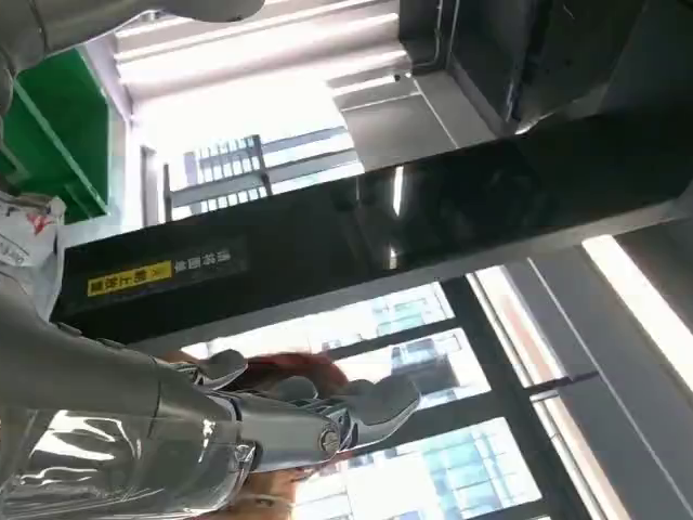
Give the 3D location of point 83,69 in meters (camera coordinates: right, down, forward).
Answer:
(-0.464, -0.337, 0.787)

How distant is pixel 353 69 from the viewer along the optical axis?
337.3 centimetres

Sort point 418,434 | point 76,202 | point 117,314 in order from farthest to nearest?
1. point 418,434
2. point 76,202
3. point 117,314

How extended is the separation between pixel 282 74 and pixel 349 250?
319.1cm

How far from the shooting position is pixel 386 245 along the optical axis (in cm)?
48.3

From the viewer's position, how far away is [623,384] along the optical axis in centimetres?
227.6

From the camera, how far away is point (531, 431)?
2.468m

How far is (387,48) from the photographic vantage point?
3409 mm

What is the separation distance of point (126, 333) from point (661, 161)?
55.4cm

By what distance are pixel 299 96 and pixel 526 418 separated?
8.213 ft

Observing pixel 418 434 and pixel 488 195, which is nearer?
pixel 488 195

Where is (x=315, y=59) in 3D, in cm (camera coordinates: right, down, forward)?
(-22.7, -143.3, 333.5)

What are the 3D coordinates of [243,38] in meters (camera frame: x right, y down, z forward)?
(-0.722, -1.539, 3.199)

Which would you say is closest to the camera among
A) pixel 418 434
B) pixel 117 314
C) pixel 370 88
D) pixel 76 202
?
pixel 117 314

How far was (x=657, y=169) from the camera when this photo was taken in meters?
0.491

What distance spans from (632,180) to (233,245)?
41.4cm

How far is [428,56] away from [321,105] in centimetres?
86.1

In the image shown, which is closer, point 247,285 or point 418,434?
point 247,285

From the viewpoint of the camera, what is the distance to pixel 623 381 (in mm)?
2280

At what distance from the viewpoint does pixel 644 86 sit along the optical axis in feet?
1.576

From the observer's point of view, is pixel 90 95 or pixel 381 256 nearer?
pixel 381 256

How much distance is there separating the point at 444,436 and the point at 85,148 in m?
2.256

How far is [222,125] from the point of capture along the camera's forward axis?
3.201m
